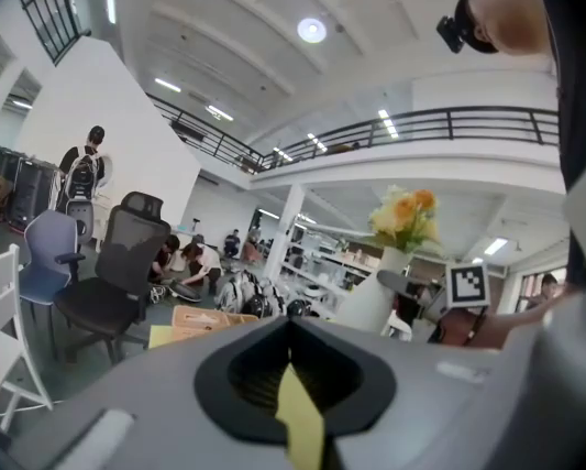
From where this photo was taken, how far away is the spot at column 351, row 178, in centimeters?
From where the picture was taken, the spot at column 351, row 178 is about 249.2 cm away.
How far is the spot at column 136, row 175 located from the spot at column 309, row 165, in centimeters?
The segment joining the spot at column 136, row 175 and the spot at column 309, row 165 has a length of 318.7 cm.
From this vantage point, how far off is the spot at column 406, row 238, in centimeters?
The spot at column 406, row 238 lies at roughly 27.4 cm from the camera.
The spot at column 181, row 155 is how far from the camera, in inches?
Along the camera's viewing axis, the spot at column 181, row 155 is 101.0 in out.
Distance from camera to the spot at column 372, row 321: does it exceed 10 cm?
Yes
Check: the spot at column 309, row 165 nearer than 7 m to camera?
Yes
